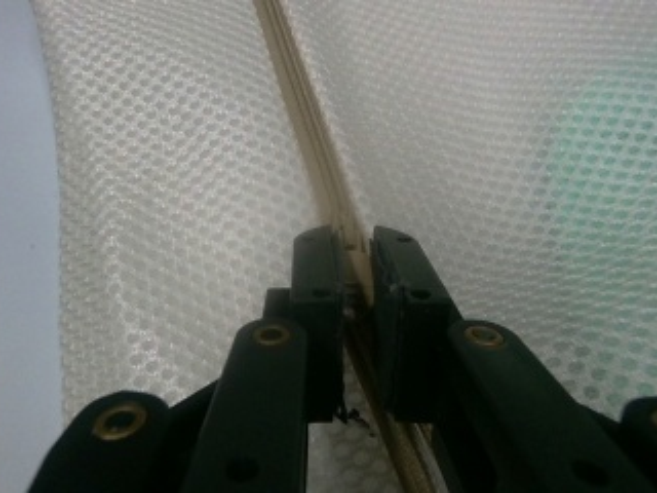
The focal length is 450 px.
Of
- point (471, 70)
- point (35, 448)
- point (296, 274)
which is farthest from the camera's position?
point (471, 70)

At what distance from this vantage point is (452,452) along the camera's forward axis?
6.8 cm

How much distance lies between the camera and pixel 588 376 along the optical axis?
9.3 centimetres

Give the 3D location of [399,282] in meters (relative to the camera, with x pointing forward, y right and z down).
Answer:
(0.078, 0.012, 0.006)

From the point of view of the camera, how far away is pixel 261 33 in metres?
0.143

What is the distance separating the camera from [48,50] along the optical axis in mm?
142

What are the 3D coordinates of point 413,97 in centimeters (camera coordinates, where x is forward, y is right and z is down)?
(14.8, 2.8, -4.9)

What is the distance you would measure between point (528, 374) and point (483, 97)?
0.364 feet

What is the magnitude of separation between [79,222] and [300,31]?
9.0 centimetres

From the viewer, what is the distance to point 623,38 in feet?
0.491

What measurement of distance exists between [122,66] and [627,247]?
150 mm

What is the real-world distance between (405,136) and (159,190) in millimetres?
76

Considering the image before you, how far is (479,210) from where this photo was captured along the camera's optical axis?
114mm

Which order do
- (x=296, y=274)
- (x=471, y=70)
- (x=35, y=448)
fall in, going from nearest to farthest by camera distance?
(x=296, y=274), (x=35, y=448), (x=471, y=70)

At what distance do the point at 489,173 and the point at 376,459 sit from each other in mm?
81

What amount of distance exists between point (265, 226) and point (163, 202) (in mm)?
28

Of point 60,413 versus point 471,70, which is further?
point 471,70

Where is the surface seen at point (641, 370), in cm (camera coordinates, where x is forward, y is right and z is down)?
(9.2, 6.3, 2.5)

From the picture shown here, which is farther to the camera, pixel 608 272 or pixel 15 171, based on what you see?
pixel 15 171

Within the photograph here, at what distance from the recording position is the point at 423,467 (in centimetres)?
8.4

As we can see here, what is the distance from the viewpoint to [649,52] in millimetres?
146

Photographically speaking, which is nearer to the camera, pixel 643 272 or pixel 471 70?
pixel 643 272

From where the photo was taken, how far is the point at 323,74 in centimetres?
13.5
